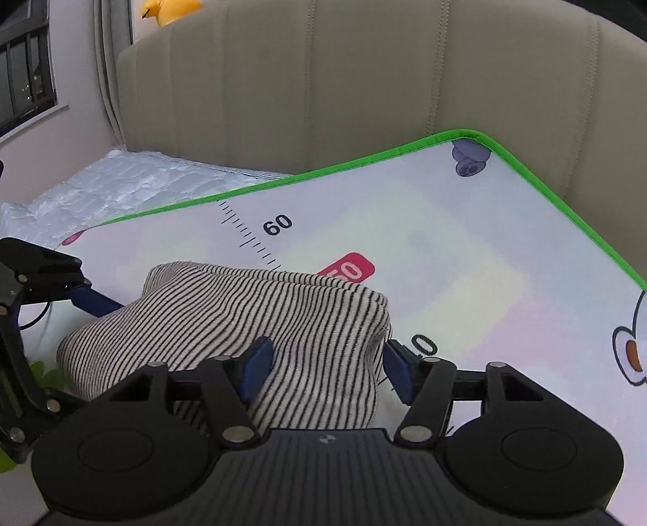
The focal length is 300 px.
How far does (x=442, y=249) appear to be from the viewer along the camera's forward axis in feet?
0.758

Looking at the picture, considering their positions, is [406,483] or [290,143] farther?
[290,143]

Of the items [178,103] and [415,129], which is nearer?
[415,129]

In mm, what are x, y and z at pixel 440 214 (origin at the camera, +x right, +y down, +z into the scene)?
(119, -46, 251)

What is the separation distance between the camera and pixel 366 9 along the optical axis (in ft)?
0.758

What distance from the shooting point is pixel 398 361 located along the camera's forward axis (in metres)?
0.102

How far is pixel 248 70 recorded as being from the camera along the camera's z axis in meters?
0.346

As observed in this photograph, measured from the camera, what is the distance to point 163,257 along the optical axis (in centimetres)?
25.4

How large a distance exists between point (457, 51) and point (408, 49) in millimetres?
52

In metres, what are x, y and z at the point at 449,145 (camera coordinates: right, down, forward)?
(0.140, -0.120, 0.262)

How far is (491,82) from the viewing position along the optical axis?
21.0cm

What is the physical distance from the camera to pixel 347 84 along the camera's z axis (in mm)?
295

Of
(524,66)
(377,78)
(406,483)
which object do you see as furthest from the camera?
(377,78)

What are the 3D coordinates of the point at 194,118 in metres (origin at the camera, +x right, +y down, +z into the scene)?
(-0.198, -0.252, 0.447)

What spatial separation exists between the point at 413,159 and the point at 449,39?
0.455 feet

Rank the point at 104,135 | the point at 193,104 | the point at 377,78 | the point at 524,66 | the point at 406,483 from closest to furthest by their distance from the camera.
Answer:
the point at 406,483 → the point at 524,66 → the point at 377,78 → the point at 193,104 → the point at 104,135

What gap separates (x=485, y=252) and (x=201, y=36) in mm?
490

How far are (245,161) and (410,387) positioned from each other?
417 mm

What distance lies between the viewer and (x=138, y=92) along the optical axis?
49.6 cm

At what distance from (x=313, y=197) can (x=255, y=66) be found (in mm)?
219

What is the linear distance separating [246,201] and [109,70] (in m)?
1.395

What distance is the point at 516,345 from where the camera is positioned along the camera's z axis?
0.512 ft

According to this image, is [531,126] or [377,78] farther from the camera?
[377,78]
